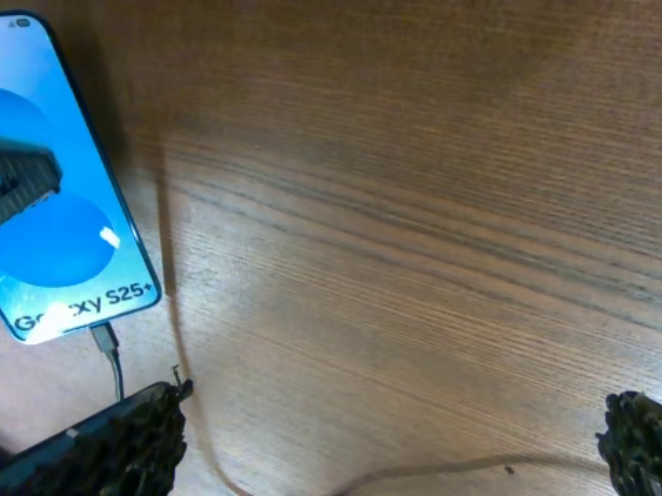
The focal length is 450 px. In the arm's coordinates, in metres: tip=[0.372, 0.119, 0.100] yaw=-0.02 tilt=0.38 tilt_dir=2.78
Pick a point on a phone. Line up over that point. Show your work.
Phone: pixel (59, 263)
Where the gripper would land: (487, 257)
Offset right in the picture ≈ -0.222 m
Offset up in the picture ≈ -0.019 m
Picture right, in the arm's axes = (cos(yaw), sin(yaw)) = (cos(-0.02), sin(-0.02)) = (1.000, -0.020)
Picture up, in the arm's axes = (-sin(yaw), cos(yaw)) = (0.020, 1.000)
Move = offset right * picture right + offset up * picture up = -0.222 * (1.000, -0.020) + (-0.019) * (0.020, 1.000) = (-0.222, -0.015) m
New position = tip + move = (0.372, 0.119) + (-0.222, -0.015) = (0.150, 0.104) m
Length of the move = sqrt((-0.222)^2 + (-0.015)^2) = 0.223 m
Lined up already (within 0.02 m)? 0.223 >= 0.02, so no
